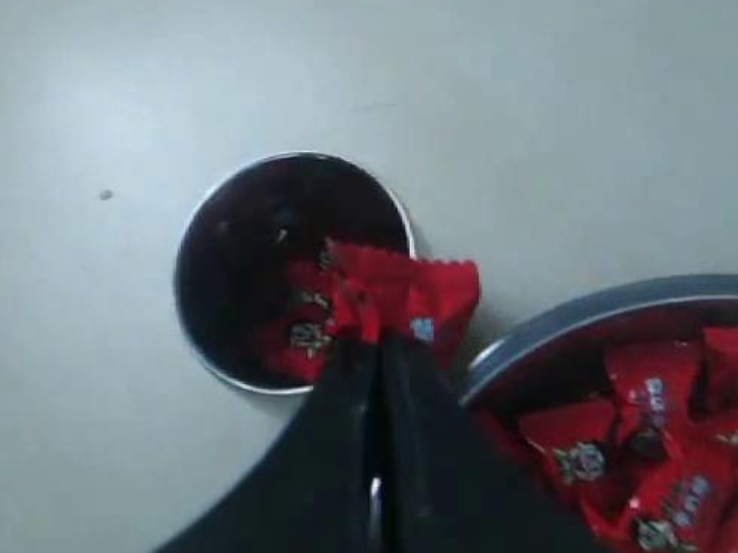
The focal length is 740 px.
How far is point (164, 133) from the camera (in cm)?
30.8
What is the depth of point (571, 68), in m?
0.289
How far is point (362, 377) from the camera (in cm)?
10.0
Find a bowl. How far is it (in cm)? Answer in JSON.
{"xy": [273, 213], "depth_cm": 22.8}
